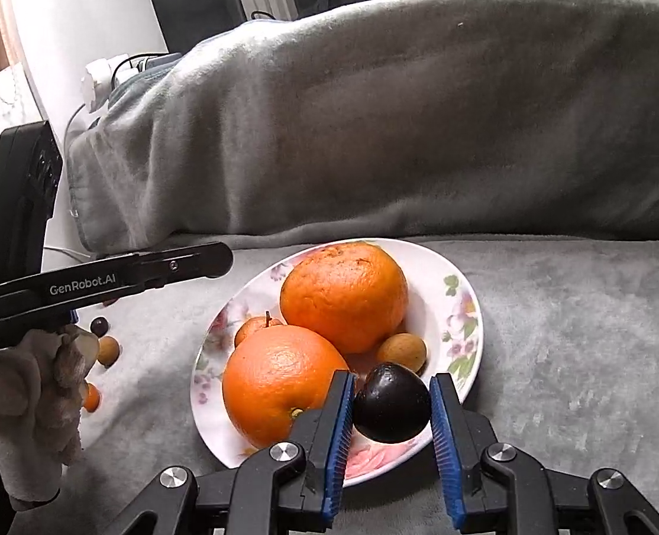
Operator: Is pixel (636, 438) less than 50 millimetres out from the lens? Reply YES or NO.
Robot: NO
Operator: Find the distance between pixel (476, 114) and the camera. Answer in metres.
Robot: 0.221 metres
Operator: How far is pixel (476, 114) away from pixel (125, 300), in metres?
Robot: 0.413 metres
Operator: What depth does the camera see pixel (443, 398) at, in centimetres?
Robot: 9.8 centimetres
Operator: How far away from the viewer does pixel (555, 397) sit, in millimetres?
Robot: 154 millimetres
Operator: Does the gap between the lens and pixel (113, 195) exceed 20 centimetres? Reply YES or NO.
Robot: YES
